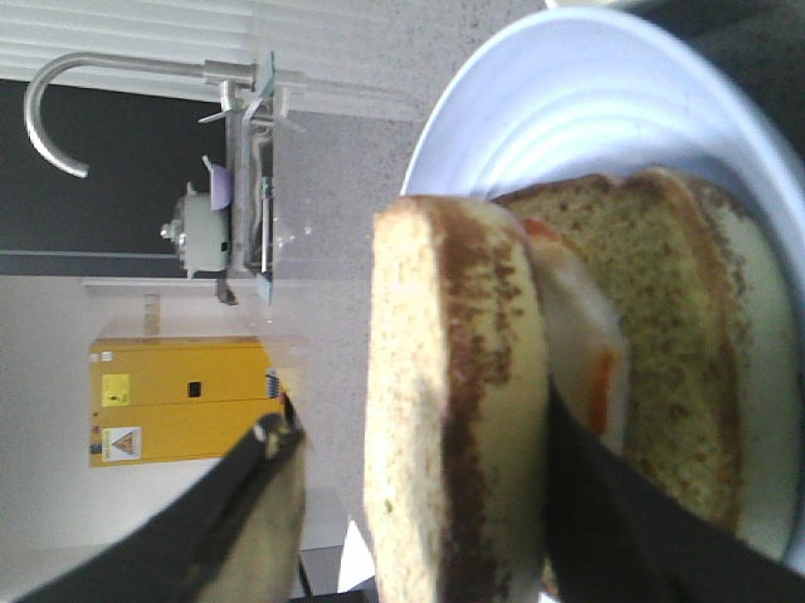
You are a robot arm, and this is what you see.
### From the wrist cam's point of view, where is the plain greenish-tan bread at <457, 405> relative to the gripper's aim, horizontally and vertically? Answer in a sentence.
Slide 6 millimetres right and 19 millimetres up.

